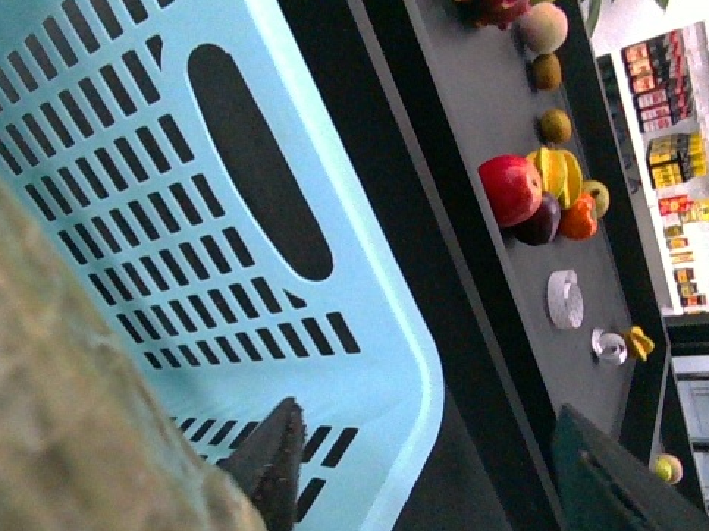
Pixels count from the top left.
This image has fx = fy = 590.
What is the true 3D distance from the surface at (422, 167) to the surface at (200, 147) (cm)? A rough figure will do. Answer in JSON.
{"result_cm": 35}
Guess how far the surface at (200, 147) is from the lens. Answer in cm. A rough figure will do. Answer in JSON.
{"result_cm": 26}
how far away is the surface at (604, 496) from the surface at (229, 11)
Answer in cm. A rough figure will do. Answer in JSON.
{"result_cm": 21}
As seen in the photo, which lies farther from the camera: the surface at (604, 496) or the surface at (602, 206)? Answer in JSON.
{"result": "surface at (602, 206)"}
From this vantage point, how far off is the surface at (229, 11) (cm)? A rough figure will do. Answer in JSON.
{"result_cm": 22}
